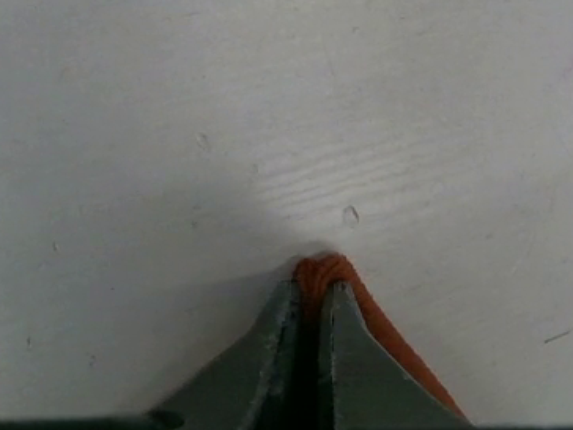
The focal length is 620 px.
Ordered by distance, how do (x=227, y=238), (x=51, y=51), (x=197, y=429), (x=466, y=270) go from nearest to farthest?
(x=197, y=429) → (x=51, y=51) → (x=227, y=238) → (x=466, y=270)

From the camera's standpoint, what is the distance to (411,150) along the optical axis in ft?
0.50

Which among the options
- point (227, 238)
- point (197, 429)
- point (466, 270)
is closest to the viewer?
point (197, 429)

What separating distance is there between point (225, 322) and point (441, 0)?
3.70 inches

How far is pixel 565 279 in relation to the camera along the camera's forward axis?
0.583 ft

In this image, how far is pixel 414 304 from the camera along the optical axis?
0.544 feet

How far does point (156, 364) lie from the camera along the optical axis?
5.97 inches

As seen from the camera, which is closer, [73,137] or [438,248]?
[73,137]

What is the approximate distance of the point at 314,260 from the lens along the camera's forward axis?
15.3cm

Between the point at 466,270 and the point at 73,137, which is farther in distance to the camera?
the point at 466,270

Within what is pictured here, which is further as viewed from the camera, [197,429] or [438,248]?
[438,248]

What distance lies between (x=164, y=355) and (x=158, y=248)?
27mm

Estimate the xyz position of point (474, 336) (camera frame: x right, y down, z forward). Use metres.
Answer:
(0.055, 0.035, 0.174)

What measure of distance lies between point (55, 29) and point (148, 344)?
7.3 cm

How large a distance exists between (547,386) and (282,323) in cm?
11.7

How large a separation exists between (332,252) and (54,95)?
0.239ft

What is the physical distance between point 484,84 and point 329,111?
0.139 ft

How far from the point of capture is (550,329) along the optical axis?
0.18 metres

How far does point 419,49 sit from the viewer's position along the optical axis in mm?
146

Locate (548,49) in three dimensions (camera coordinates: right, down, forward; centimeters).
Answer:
(7.0, -4.4, 15.5)

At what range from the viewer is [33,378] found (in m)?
0.14

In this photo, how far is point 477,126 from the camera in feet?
0.51

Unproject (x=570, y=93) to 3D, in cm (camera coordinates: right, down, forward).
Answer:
(7.8, -3.3, 16.0)
